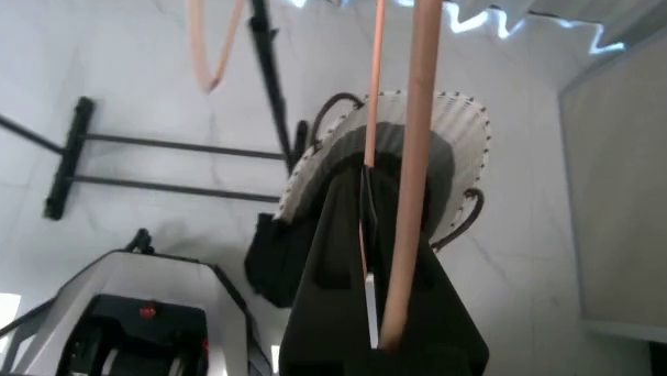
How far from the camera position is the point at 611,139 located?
107.4cm

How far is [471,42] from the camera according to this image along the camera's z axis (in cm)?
131.5

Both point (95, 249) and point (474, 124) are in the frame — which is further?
point (95, 249)

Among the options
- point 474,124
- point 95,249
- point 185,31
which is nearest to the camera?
point 474,124

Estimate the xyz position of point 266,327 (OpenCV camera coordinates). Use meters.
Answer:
(-0.198, 0.411, 1.045)

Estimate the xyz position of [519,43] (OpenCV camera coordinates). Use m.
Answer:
(0.696, -0.542, 1.327)

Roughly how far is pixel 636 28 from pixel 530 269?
3.139 ft

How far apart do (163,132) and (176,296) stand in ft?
1.983

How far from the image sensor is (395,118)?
856 mm

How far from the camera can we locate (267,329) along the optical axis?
1.043 meters

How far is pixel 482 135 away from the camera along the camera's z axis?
2.487 feet

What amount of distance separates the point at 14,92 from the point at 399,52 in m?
1.328

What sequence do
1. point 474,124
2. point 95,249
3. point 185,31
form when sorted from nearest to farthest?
point 474,124, point 95,249, point 185,31

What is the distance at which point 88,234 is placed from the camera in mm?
1071

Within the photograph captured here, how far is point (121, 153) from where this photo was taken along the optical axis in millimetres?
1138

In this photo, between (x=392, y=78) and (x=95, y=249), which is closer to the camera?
(x=95, y=249)

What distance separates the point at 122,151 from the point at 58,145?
0.211 metres

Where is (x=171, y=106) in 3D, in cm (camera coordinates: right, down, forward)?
(-54.4, -27.6, 118.8)

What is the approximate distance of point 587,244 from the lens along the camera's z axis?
3.629 feet

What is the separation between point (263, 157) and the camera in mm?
1155

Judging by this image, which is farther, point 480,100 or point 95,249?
point 480,100

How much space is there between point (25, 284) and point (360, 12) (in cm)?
140.8

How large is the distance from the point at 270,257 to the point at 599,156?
1080mm
